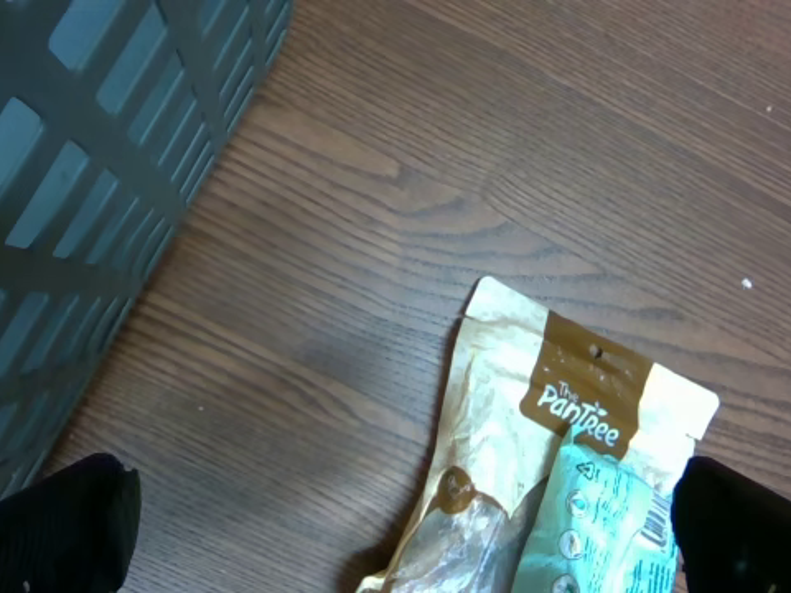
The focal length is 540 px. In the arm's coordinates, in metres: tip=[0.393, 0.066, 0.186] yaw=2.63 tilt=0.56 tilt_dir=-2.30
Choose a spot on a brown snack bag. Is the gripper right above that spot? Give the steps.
Brown snack bag: pixel (544, 379)
Where the gripper would land: (337, 392)
Offset right in the picture ≈ 0.107 m
Offset up in the picture ≈ 0.007 m
Picture right, in the arm's axes = (cos(yaw), sin(yaw)) = (cos(2.63), sin(2.63)) = (-0.872, 0.490)
Picture up, in the arm's axes = (-sin(yaw), cos(yaw)) = (-0.490, -0.872)
Move = offset right × picture right + offset up × picture up = 0.107 × (-0.872, 0.490) + 0.007 × (-0.490, -0.872) = (-0.097, 0.046) m
Goal = tip + move = (0.393, 0.066) + (-0.097, 0.046) = (0.296, 0.112) m
Length of the move = √((-0.097)² + 0.046²) = 0.107 m
Lined up (within 0.02 m)? 0.107 ≥ 0.02, so no
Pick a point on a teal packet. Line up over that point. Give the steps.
Teal packet: pixel (600, 546)
Where the gripper would land: (337, 392)
Offset right in the picture ≈ 0.121 m
Offset up in the picture ≈ -0.069 m
Picture right, in the arm's axes = (cos(yaw), sin(yaw)) = (cos(2.63), sin(2.63)) = (-0.872, 0.490)
Picture up, in the arm's axes = (-sin(yaw), cos(yaw)) = (-0.490, -0.872)
Move = offset right × picture right + offset up × picture up = 0.121 × (-0.872, 0.490) + (-0.069) × (-0.490, -0.872) = (-0.072, 0.119) m
Goal = tip + move = (0.393, 0.066) + (-0.072, 0.119) = (0.321, 0.185) m
Length of the move = √((-0.072)² + 0.119²) = 0.139 m
Lined up already (within 0.02 m)? 0.139 ≥ 0.02, so no
